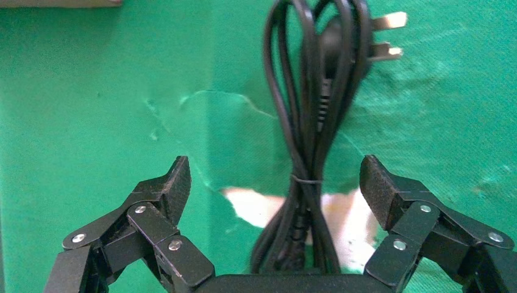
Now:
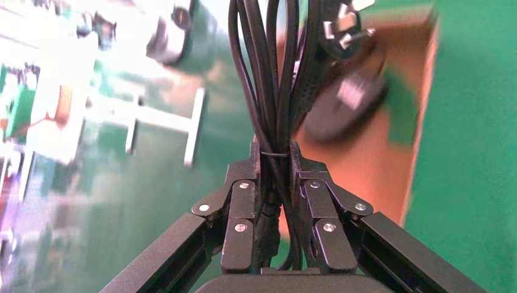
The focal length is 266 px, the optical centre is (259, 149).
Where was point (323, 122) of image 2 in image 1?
out of view
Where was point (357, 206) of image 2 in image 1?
on the gripper
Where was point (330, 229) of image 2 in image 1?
on the gripper
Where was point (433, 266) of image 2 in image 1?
on the gripper
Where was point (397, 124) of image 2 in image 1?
out of view
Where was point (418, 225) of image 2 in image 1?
out of view
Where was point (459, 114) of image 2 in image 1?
out of view
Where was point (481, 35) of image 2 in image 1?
out of view
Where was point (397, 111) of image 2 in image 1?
out of view
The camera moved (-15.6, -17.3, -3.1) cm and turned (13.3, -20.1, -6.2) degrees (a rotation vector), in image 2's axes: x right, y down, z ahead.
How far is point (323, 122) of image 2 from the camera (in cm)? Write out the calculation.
In image 1: out of view, so can't triangulate
Estimated depth ≈ 35.9 cm
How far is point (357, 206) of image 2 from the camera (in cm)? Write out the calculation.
In image 1: it moves with the camera, so can't triangulate
Estimated depth ≈ 10.6 cm
